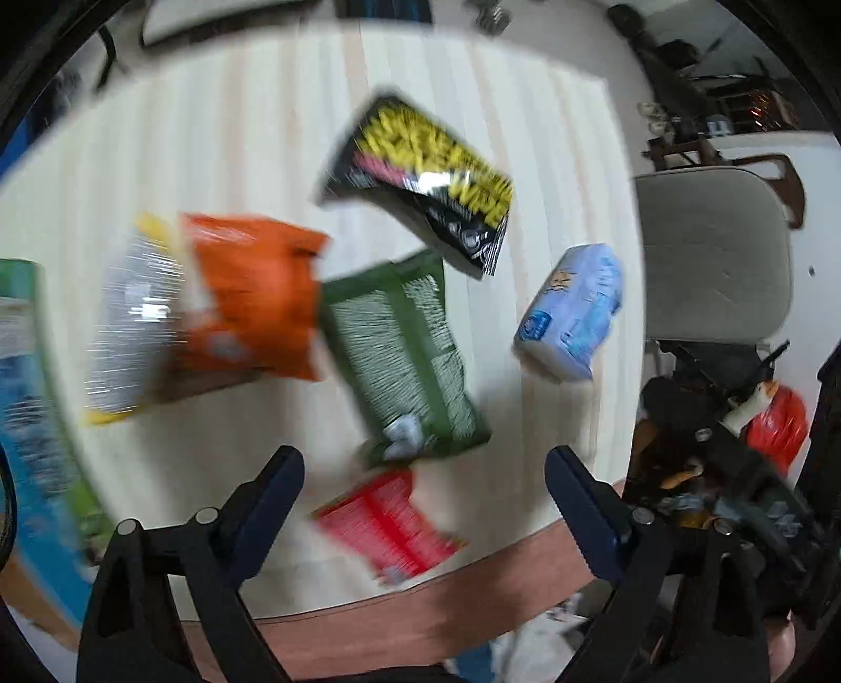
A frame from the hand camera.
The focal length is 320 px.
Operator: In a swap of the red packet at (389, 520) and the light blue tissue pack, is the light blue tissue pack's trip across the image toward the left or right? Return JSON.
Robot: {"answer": "left"}
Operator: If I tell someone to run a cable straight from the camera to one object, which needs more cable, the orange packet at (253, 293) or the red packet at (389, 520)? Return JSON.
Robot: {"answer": "the red packet"}
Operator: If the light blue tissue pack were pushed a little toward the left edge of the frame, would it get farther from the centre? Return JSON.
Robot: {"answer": "no"}
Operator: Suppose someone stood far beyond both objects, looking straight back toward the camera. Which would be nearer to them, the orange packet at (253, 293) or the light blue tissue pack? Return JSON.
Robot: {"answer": "the light blue tissue pack"}
